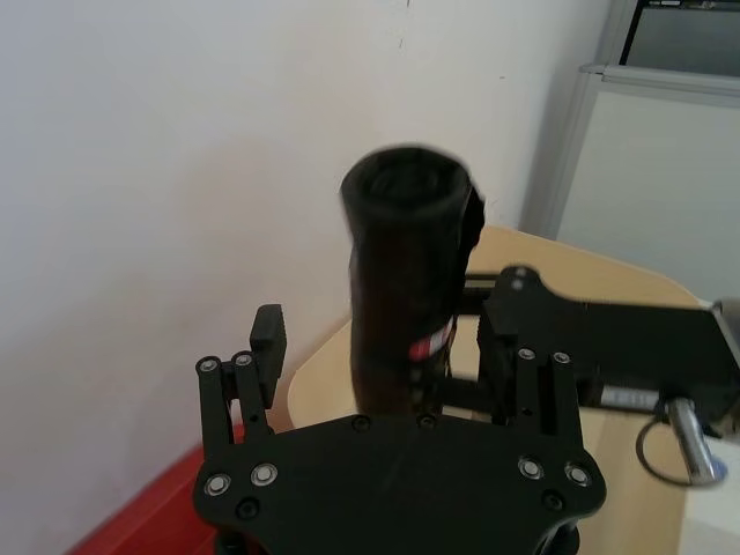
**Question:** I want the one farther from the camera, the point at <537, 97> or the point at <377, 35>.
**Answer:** point at <537, 97>

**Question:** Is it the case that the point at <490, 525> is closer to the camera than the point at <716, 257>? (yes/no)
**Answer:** Yes.

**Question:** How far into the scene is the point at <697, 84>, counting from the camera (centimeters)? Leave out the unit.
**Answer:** 63.8

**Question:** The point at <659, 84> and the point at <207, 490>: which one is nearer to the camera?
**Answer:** point at <207, 490>

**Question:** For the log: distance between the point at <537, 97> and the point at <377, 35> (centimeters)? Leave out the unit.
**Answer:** 44.2

